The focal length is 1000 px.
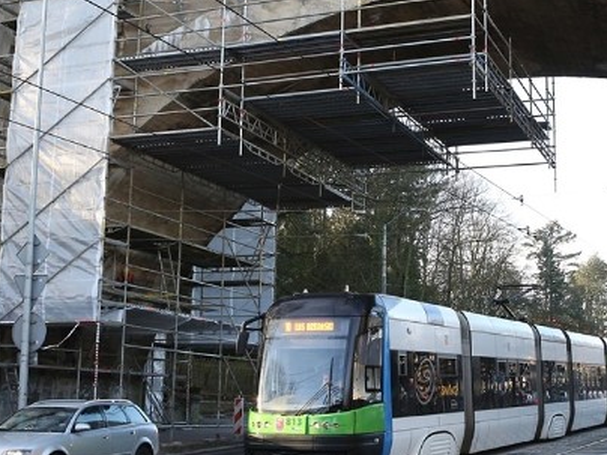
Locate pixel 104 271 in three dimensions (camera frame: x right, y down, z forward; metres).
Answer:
(-5.28, 1.15, 26.93)

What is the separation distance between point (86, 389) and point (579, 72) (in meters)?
16.4

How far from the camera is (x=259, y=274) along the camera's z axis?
33153 millimetres

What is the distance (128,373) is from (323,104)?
984 cm

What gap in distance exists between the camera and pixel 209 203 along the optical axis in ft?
100

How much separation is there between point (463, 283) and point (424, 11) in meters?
30.1

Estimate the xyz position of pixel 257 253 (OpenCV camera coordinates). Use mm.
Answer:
(-1471, 823, 32506)

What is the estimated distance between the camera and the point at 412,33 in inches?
1010

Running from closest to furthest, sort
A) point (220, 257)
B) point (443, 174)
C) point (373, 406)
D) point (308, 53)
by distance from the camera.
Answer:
point (373, 406), point (308, 53), point (220, 257), point (443, 174)

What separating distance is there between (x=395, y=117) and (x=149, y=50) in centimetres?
661

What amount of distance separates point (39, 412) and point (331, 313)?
513 cm

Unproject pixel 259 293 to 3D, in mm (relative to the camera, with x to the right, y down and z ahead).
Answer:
(-1427, 2147, 32669)

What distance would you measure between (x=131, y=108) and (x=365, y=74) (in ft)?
22.6

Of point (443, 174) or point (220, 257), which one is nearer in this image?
point (220, 257)

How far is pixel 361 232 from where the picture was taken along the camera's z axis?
1799 inches

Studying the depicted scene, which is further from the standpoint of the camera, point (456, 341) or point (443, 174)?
point (443, 174)

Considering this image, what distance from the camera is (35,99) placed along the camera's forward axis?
86.2 feet

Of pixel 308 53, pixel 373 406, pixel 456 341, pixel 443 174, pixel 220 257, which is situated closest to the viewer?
pixel 373 406

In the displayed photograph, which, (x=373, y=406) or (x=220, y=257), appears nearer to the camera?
(x=373, y=406)

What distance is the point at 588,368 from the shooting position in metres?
31.1

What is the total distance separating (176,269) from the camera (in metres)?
31.0

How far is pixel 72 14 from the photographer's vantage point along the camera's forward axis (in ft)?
87.2

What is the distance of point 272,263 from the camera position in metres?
33.8
